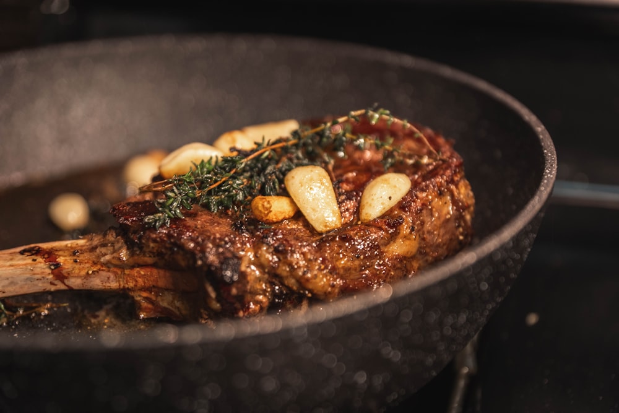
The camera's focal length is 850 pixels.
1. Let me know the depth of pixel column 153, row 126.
57.3 cm, roughly.
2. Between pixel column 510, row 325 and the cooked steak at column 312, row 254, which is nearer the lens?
The cooked steak at column 312, row 254, it seems.
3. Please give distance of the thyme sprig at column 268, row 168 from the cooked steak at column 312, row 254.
roughly 5.2 cm
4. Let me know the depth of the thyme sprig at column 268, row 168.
Close to 38.8 cm.
